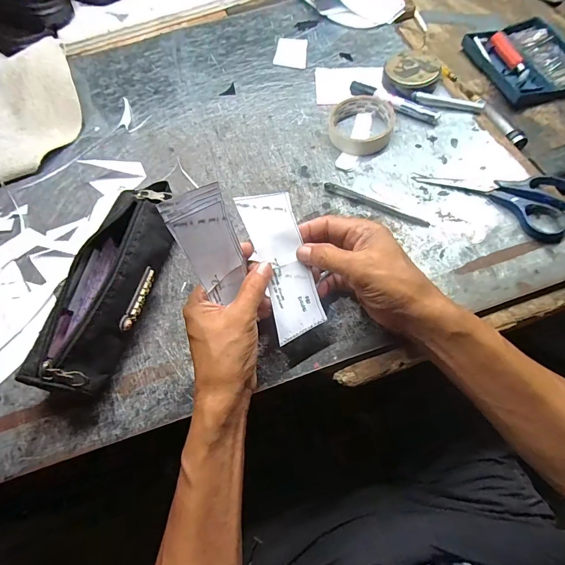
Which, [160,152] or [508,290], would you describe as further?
[160,152]

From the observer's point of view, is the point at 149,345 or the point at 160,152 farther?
the point at 160,152

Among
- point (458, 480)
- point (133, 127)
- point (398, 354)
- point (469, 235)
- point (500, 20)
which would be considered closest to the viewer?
point (398, 354)

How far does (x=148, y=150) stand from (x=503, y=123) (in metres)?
0.48

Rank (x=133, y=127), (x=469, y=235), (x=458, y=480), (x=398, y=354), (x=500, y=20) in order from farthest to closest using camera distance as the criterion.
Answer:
(x=500, y=20)
(x=133, y=127)
(x=458, y=480)
(x=469, y=235)
(x=398, y=354)

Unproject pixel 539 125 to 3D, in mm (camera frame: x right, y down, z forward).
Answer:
(355, -218, 502)

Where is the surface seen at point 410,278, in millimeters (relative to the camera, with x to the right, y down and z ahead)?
(104, -4, 296)

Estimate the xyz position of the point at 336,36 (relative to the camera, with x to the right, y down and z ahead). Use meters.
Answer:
(0.089, -0.401, 0.591)

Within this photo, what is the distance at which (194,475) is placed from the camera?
10.69 inches

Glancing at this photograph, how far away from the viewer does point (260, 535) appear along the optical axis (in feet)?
1.60

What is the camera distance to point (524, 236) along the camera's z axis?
39.1 centimetres

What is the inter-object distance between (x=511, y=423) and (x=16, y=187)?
0.63 meters

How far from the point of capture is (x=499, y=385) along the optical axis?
0.968ft

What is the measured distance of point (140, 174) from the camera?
1.588 ft

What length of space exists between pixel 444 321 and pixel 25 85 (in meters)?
0.64

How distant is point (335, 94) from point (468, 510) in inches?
22.48

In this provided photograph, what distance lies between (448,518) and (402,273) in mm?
338

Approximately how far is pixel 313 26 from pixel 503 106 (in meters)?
0.33

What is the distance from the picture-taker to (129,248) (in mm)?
358

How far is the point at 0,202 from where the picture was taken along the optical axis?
481 mm

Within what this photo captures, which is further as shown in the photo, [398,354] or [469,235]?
[469,235]

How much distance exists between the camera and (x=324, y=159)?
47.6 cm

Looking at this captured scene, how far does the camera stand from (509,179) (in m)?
0.42
